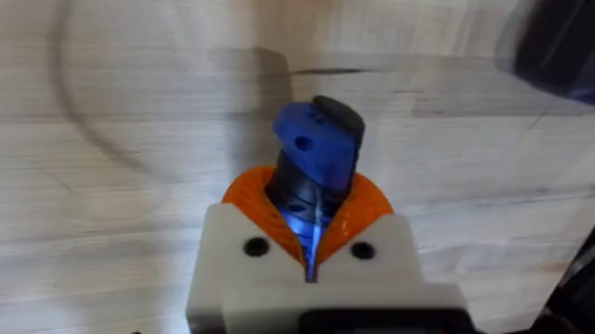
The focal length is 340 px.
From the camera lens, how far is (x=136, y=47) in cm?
19.0

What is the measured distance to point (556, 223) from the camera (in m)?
0.39

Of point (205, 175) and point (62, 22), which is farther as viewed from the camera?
point (205, 175)

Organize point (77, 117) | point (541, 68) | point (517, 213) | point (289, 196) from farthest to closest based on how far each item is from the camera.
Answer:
point (517, 213), point (541, 68), point (77, 117), point (289, 196)

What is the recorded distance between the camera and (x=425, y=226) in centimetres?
33.2

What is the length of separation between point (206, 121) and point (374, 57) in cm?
11.9

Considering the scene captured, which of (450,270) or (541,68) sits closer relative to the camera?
(541,68)

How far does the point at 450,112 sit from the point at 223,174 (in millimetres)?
182

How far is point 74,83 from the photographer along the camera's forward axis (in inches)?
7.59

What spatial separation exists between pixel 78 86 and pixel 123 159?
52mm

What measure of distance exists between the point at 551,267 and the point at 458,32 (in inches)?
14.35

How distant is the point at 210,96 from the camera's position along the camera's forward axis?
0.21m

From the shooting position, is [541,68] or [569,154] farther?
[569,154]

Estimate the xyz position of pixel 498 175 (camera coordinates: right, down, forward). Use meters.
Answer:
(0.186, 0.013, 0.321)

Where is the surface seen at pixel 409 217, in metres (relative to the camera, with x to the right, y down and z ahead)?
(0.101, 0.052, 0.319)

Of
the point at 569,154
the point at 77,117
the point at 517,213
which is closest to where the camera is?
the point at 77,117

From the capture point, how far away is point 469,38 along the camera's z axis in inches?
9.32

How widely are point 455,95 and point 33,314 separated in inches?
14.61

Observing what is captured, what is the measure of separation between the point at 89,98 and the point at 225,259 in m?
0.14

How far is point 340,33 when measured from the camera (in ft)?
0.70

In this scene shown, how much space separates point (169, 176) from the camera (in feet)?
0.78

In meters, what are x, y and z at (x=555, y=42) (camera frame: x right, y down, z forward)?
(0.162, -0.077, 0.216)

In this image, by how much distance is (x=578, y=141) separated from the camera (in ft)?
1.06
